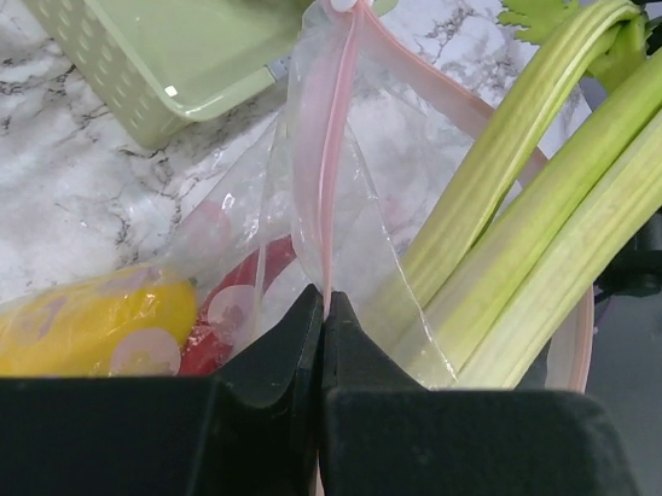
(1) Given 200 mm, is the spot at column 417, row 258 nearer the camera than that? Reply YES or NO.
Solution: YES
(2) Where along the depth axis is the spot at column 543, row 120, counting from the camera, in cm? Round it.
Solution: 14 cm, roughly.
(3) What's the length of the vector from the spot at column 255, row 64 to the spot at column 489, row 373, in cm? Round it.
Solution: Close to 30 cm.
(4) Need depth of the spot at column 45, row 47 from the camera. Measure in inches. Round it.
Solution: I'd estimate 11 in.
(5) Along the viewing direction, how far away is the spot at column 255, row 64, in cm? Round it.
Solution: 36 cm from the camera.
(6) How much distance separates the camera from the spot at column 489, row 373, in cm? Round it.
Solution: The depth is 13 cm.
